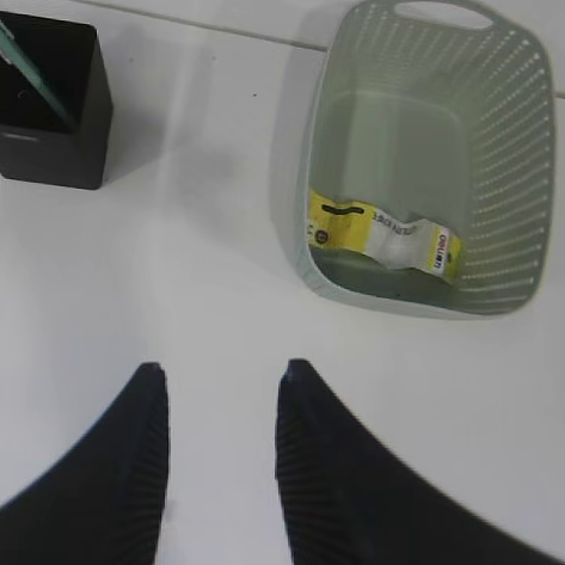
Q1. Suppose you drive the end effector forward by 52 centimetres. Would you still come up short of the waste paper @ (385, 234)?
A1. No.

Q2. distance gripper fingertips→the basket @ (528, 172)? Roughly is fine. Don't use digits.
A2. Thirty-five centimetres.

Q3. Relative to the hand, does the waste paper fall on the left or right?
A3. Right.

